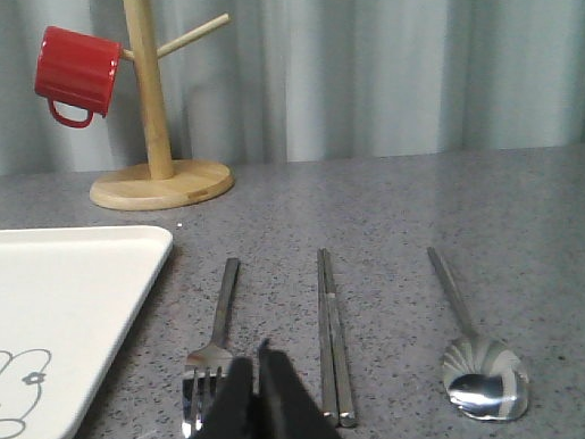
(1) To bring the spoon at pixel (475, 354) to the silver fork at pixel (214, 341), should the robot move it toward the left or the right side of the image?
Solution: left
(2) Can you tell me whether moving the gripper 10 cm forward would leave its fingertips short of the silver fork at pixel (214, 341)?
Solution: yes
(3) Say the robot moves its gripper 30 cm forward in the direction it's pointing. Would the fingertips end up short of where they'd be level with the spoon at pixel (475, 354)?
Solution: no
